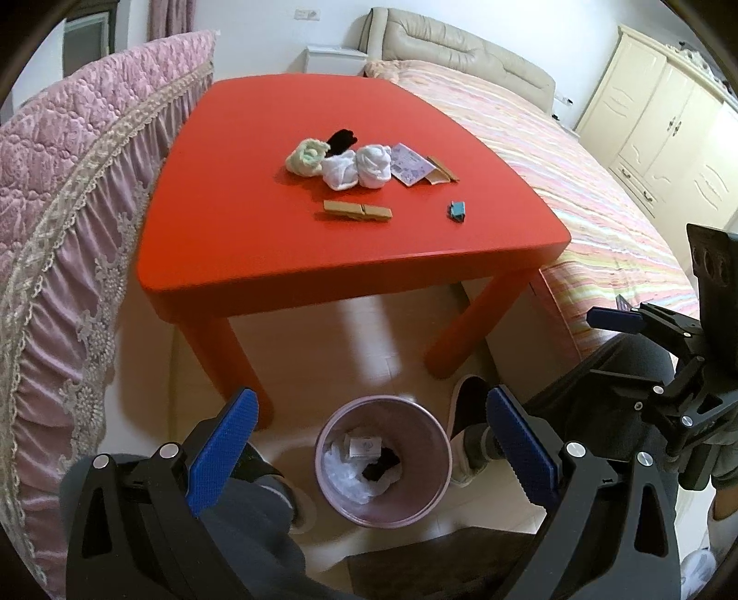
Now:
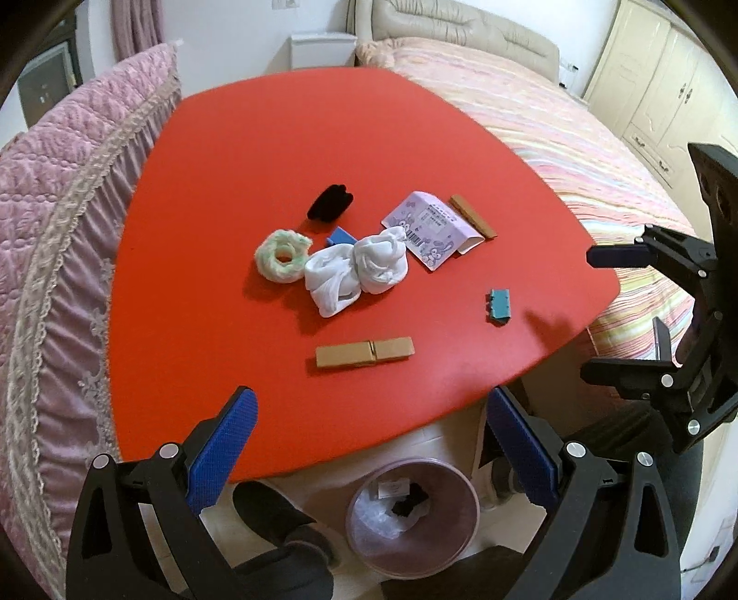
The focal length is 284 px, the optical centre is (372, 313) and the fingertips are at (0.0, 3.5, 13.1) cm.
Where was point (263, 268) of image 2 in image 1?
[292, 163]
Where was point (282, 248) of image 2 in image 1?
[309, 150]
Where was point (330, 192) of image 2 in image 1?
[341, 134]
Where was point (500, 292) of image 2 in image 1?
[458, 203]
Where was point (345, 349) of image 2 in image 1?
[343, 205]
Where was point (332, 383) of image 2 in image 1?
[331, 225]
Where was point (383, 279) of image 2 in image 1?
[374, 173]
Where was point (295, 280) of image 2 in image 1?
[313, 175]
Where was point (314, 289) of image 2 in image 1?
[327, 172]
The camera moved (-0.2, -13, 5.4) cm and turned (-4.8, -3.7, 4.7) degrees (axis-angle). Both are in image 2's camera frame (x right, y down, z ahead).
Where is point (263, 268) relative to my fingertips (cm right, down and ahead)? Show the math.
In image 1: (292, 163)
Lens distortion: too large to triangulate
Depth: about 17.7 cm
Right of the camera: about -7.2 cm
Down from the camera: about -3.0 cm
From the fingertips = (right, down, depth) - fingertips = (-7.2, -3.0, 17.7) - (0.0, 3.5, 13.1) = (-7.2, -6.5, 4.6) cm
Is that point where the fingertips would close? no
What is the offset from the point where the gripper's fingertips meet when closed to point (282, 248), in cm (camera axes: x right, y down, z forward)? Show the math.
In image 1: (309, 150)
Lens distortion: too large to triangulate
Depth: about 17.5 cm
Right of the camera: about -5.8 cm
Down from the camera: about -4.2 cm
From the fingertips = (right, down, depth) - fingertips = (-5.8, -4.2, 17.5) - (0.0, 3.5, 13.1) = (-5.8, -7.7, 4.4) cm
Is that point where the fingertips would close? no
